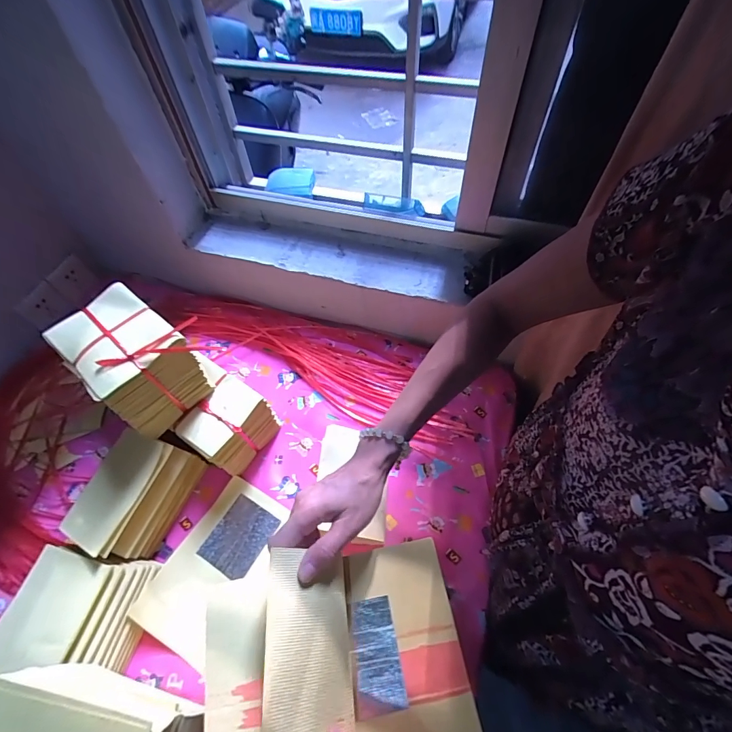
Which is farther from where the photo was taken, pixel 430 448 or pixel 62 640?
pixel 430 448

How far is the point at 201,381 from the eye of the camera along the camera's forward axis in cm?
57.3

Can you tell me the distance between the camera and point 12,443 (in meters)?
0.69

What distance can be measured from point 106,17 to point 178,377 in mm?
535

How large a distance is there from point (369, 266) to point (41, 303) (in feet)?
2.34

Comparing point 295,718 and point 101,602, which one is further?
point 101,602

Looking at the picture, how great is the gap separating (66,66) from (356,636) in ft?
2.71

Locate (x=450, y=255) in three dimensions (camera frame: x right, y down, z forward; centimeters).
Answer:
(15.6, -20.4, 70.7)

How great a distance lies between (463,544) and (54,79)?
3.055 ft

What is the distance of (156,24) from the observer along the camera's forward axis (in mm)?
614

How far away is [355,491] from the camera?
1.173ft

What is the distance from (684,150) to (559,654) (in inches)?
17.94

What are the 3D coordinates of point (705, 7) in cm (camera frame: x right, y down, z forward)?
(24.1, -25.5, 27.2)

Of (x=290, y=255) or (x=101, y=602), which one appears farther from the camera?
(x=290, y=255)

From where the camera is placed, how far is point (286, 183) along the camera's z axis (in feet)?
2.92

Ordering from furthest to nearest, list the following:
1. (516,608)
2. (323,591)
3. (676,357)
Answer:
(516,608)
(323,591)
(676,357)

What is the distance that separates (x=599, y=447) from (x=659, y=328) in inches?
3.46

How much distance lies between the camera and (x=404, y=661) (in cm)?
34.9

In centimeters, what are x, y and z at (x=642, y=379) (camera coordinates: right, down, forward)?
(17.2, 0.8, 23.8)

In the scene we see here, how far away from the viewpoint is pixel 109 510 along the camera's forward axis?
52.4cm

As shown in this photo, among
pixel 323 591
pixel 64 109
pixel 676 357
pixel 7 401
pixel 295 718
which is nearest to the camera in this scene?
pixel 676 357

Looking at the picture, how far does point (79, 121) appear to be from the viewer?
62.2 centimetres

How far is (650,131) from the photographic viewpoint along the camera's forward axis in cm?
34.5
